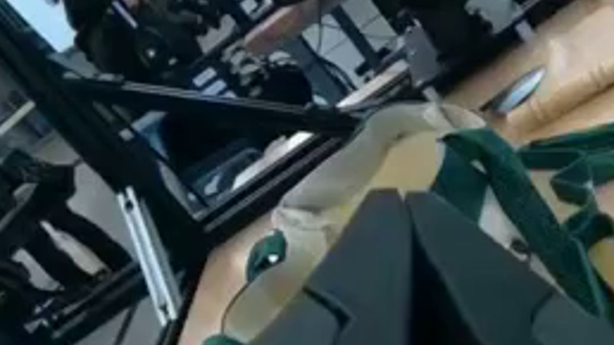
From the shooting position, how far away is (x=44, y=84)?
0.78 metres

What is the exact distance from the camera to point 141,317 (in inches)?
32.56

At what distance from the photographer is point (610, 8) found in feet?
2.09

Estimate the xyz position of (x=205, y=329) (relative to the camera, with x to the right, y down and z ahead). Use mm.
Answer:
(-86, 134, 687)

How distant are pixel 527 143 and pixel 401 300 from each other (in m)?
0.51

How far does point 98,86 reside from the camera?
2.576ft

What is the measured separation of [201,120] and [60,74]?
0.15 m

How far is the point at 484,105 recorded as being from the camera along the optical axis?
2.146 ft

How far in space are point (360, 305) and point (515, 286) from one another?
0.053ft

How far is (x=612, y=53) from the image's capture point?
1.874 feet

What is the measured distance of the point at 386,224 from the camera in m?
0.09

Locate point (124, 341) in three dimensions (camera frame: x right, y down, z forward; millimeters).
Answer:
(-180, 166, 797)

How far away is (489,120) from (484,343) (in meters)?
0.57

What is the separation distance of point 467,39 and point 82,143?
0.40 m

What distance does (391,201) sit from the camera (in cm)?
10.1

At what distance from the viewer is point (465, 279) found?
0.08m

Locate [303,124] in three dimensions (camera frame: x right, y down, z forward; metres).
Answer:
(-0.003, -0.050, 0.786)
